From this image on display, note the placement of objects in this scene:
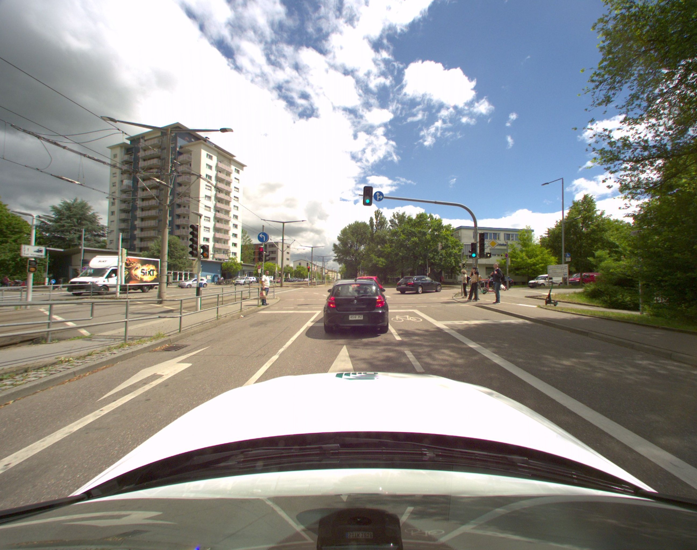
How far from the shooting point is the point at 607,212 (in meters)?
23.9

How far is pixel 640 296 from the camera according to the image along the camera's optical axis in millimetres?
7917

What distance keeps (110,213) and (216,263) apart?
126 feet

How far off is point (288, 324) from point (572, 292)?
68.0 ft

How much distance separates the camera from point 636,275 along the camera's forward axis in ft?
26.1

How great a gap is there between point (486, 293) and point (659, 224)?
413 inches

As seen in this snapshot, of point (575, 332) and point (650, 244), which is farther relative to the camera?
point (650, 244)

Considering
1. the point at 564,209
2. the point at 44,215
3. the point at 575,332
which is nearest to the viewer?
the point at 575,332

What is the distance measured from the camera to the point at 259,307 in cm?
1160

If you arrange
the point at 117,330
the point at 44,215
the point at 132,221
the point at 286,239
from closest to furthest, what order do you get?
the point at 117,330, the point at 286,239, the point at 44,215, the point at 132,221

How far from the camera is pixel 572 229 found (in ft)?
79.7

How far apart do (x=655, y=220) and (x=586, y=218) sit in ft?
65.8

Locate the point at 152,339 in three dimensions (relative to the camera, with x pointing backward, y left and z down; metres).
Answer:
(-5.94, 4.59, 1.49)

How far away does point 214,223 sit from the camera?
231 ft

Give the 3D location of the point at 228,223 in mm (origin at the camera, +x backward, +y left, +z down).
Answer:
(-75033, 35854, -14237)

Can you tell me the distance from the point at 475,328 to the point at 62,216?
8518 cm

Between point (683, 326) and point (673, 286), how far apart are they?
5.61 ft

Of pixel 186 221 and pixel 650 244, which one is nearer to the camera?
pixel 650 244

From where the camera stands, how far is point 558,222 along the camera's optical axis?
83.9 feet

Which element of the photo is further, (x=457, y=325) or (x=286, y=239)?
(x=286, y=239)

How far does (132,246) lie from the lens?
240 feet

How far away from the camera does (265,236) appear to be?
47.6 feet

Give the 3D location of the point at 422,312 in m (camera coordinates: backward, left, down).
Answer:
(-10.31, -2.73, 1.51)
